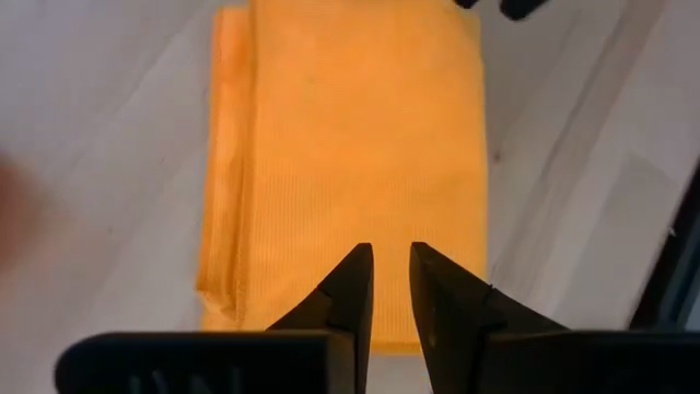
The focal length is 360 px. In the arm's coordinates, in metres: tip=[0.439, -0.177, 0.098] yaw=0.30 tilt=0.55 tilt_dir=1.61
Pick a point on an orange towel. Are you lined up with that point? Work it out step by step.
Orange towel: pixel (348, 147)
Where the gripper would land: (344, 264)
Gap right in the image: about 0.001 m
Gap up in the image: about 0.068 m
Image right, in the arm's axes = (cos(yaw), sin(yaw)) = (cos(0.30), sin(0.30)) = (0.955, 0.296)
Image up, in the arm's axes = (-sin(yaw), cos(yaw)) = (-0.296, 0.955)
Move = gap right * image right + gap up * image up = 0.001 * (0.955, 0.296) + 0.068 * (-0.296, 0.955) = (-0.019, 0.065) m
New position = tip + move = (0.439, -0.177) + (-0.019, 0.065) = (0.420, -0.112) m
Length of the move = sqrt((-0.019)^2 + 0.065^2) = 0.068 m
Lined up (within 0.02 m)? 0.068 >= 0.02, so no
